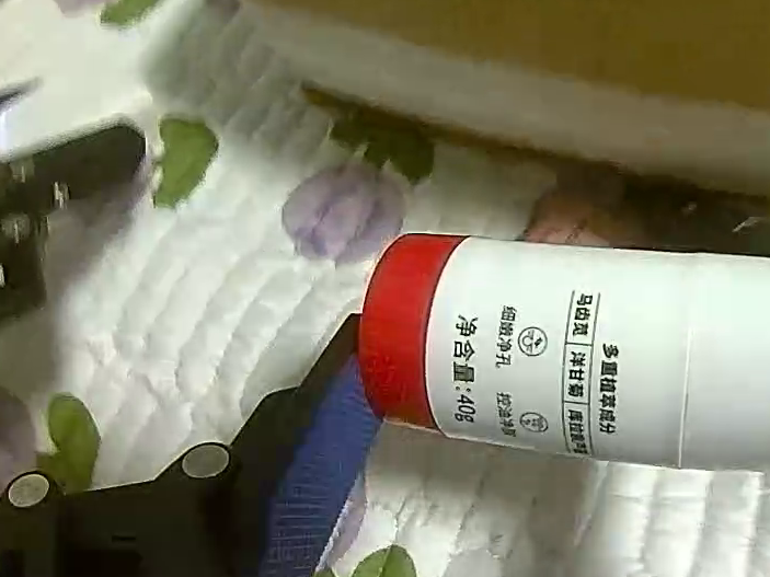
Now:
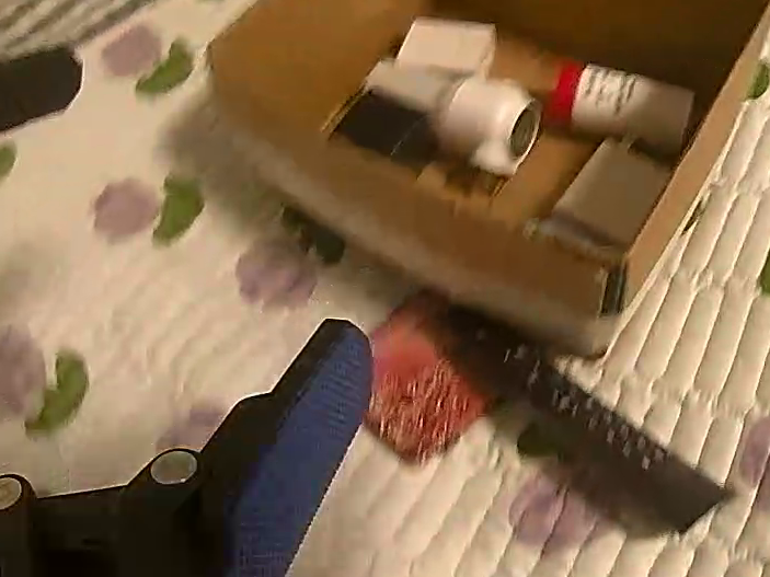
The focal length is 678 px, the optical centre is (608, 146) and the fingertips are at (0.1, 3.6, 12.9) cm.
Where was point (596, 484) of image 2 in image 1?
out of view
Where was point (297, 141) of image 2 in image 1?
out of view
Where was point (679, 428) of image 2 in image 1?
out of view
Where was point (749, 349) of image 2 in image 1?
out of view
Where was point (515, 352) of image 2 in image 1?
[745, 219]
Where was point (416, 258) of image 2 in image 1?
[562, 117]
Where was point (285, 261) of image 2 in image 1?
[351, 190]
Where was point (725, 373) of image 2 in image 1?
out of view
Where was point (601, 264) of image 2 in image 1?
out of view
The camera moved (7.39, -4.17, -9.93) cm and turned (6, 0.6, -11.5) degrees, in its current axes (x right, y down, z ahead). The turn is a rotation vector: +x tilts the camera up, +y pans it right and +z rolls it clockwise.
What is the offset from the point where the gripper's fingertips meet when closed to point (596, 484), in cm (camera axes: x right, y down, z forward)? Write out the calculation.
In image 1: out of view, so can't triangulate
Estimated depth ~ 26.8 cm
Right of the camera ~ -0.5 cm
Down from the camera ~ 14.7 cm
From the fingertips = (right, down, depth) - fingertips = (-0.5, 14.7, 26.8) - (0.1, 3.6, 12.9) = (-0.6, 11.1, 13.9) cm
Between the fingers? no
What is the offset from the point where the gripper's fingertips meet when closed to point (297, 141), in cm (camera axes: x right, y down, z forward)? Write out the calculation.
In image 1: out of view, so can't triangulate
Estimated depth ~ 26.8 cm
Right of the camera ~ -13.3 cm
Down from the camera ~ -0.2 cm
From the fingertips = (right, down, depth) - fingertips = (-13.3, -0.2, 26.8) - (0.1, 3.6, 12.9) = (-13.4, -3.8, 13.9) cm
Between the fingers? no
